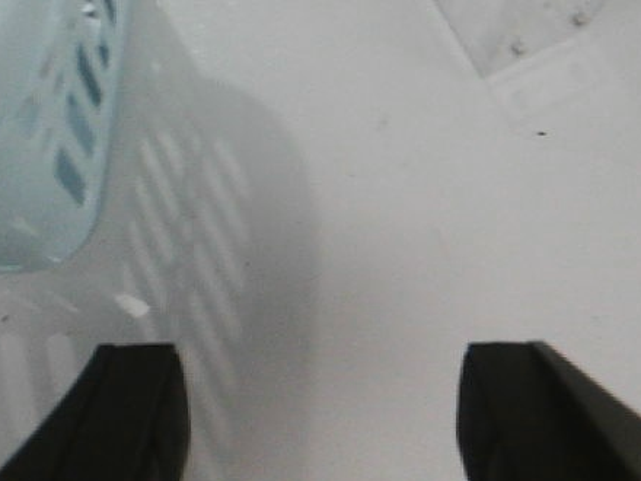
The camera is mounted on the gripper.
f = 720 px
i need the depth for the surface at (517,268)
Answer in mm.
308 millimeters
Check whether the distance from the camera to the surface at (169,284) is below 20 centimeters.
No
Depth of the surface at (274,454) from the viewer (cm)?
28.9 centimeters
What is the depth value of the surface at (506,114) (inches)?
12.8 inches
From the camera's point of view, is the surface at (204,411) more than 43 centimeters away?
No
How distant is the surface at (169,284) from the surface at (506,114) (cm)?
16.8 centimeters
